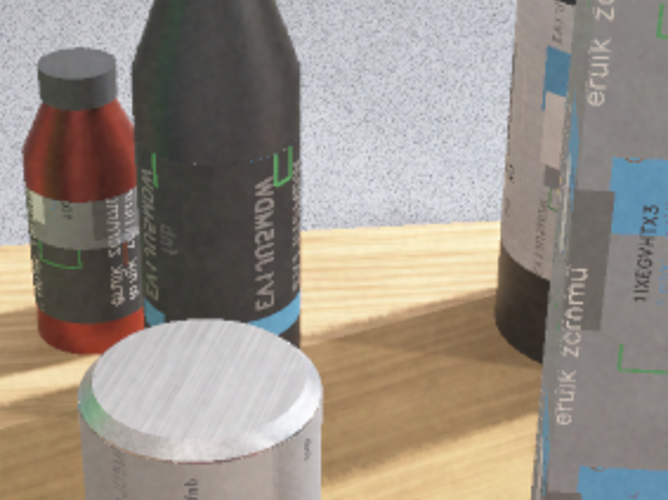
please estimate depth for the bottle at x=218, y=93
around 56.8cm

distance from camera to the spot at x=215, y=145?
around 57.6cm

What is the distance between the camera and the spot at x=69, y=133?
around 64.4cm

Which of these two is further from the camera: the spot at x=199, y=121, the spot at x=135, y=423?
the spot at x=199, y=121

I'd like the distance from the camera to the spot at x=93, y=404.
around 44.5cm

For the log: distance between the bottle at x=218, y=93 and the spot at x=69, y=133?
around 9.9cm

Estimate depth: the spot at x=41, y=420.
around 64.4cm

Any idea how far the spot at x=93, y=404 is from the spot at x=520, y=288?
around 27.2cm

